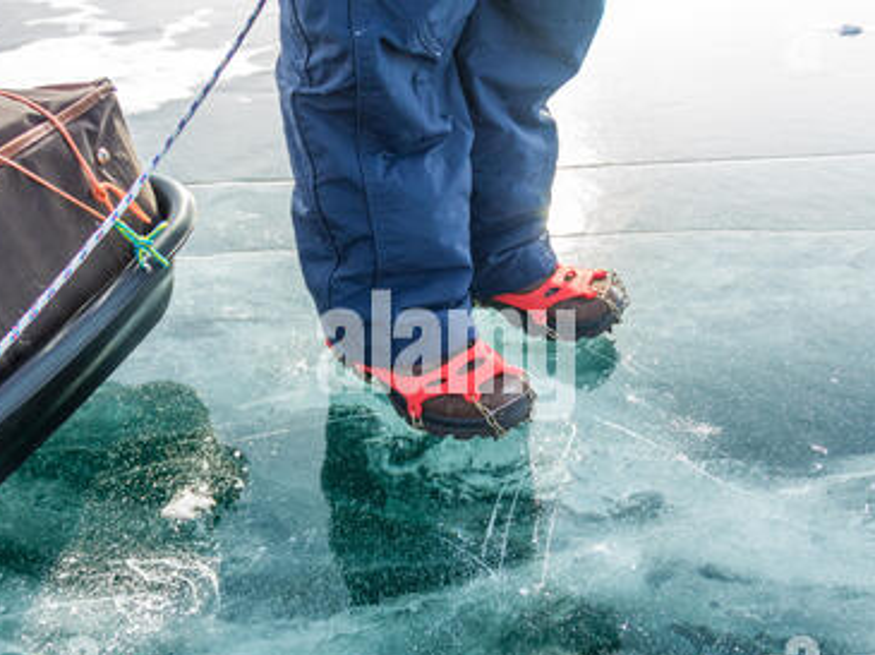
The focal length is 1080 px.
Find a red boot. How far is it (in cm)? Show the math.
Pixel: (461, 394)
Edge pixels: (355, 368), (533, 399)
Span in pixels = sqrt((533 - 355)^2 + (399 - 368)^2) = 181 px
Physical span: about 25.0 cm
Depth = focal length * physical span / span in pixels = 1080 * 25.0 / 181 = 149.2 cm
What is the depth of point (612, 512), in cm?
140.1
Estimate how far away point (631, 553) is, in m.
1.345
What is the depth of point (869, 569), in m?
1.319
